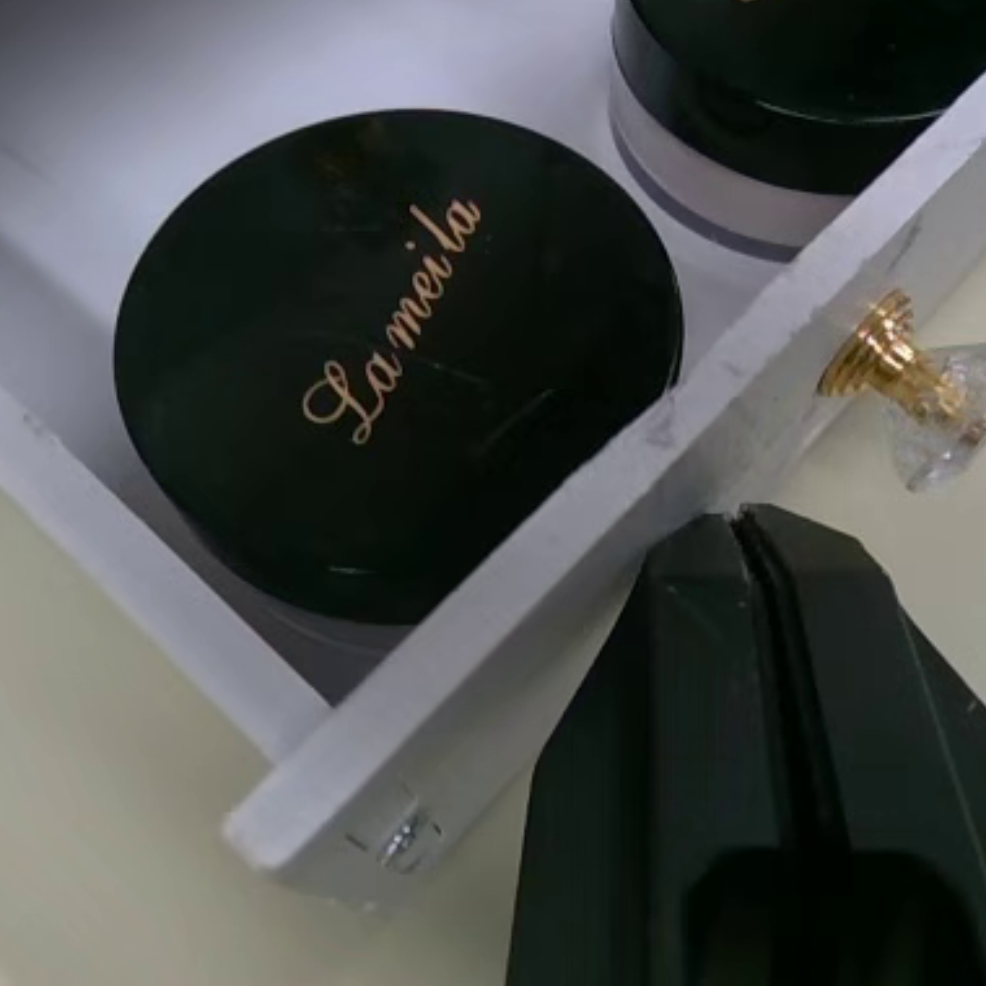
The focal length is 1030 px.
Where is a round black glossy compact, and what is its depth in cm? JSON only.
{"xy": [406, 310], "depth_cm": 9.7}
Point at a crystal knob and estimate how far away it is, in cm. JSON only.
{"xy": [948, 398], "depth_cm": 9.6}
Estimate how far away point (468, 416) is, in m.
0.092
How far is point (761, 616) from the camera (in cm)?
7.5
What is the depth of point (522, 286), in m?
0.098
